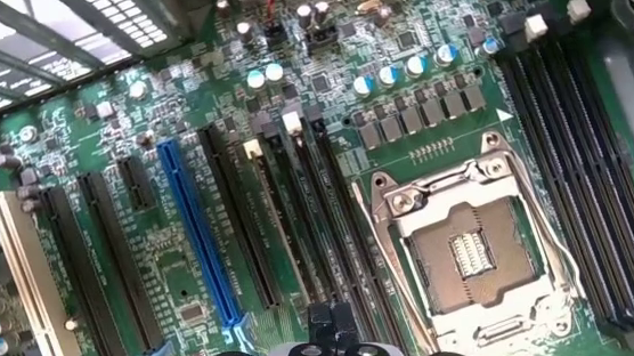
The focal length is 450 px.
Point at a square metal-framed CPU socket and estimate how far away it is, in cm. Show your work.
Location: (466, 253)
Edge pixels: (442, 171), (508, 349)
Apparent size = √((508 - 442)² + (349 - 171)²) = 190 px
Actual size ≈ 9.0 cm
Distance = focal length · actual size / apparent size = 450 · 9.0 / 190 = 21.3 cm
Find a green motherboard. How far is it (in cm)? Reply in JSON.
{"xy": [193, 286], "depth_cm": 21.6}
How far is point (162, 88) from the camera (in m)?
0.217
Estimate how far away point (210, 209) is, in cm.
21.6
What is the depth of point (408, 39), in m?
0.213
